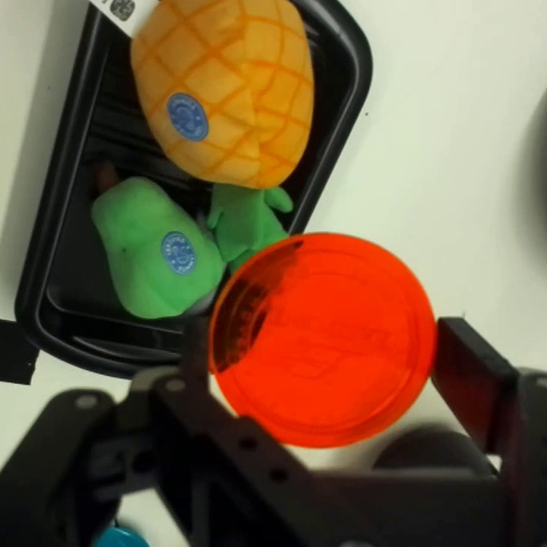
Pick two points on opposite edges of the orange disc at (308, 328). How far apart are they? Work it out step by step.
True span: about 6.4 cm
Endpoints: (232, 276), (414, 401)
Span in the image = sqrt((414 - 232)^2 + (401 - 276)^2) = 221 px
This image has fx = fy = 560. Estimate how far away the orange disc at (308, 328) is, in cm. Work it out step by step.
Depth = focal length * true span / span in the image = 560 * 6.4 / 221 = 16.2 cm
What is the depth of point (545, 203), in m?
0.413
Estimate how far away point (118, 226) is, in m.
0.300
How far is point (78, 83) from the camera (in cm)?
27.1
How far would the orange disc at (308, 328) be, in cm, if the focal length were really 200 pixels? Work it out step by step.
Depth = focal length * true span / span in the image = 200 * 6.4 / 221 = 5.8 cm
